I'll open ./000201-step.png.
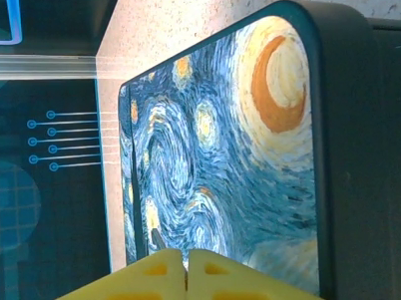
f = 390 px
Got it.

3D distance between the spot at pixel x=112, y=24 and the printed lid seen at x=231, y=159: 56cm.
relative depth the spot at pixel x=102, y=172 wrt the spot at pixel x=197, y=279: 75cm.
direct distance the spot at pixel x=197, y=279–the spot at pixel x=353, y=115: 4cm.
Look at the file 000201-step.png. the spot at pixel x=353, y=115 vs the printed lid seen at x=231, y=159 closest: The spot at pixel x=353, y=115.
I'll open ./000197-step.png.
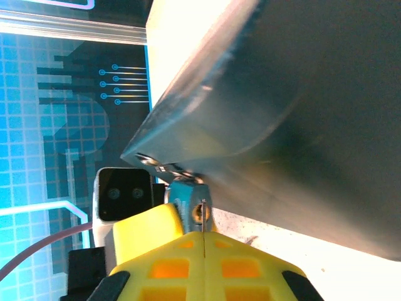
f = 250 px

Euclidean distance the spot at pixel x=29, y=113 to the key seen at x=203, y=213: 75cm.
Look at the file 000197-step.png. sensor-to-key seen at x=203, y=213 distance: 10cm.
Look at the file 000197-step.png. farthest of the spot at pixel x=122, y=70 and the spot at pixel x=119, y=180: The spot at pixel x=122, y=70.
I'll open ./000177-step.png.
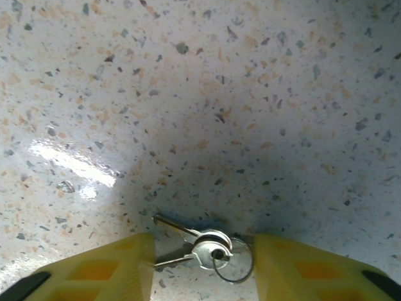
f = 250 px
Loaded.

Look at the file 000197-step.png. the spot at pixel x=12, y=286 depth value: 62cm.
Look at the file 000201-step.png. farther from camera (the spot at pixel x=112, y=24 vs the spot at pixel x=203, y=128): The spot at pixel x=112, y=24.
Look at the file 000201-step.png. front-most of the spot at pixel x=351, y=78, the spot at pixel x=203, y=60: The spot at pixel x=351, y=78.
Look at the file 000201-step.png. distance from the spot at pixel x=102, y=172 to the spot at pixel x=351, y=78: 80cm.
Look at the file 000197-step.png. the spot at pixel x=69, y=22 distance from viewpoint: 69cm.
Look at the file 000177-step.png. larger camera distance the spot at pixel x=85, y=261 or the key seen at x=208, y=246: The key seen at x=208, y=246.
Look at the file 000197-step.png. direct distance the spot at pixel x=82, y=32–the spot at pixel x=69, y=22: 4cm.
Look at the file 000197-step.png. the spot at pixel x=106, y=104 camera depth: 74cm.
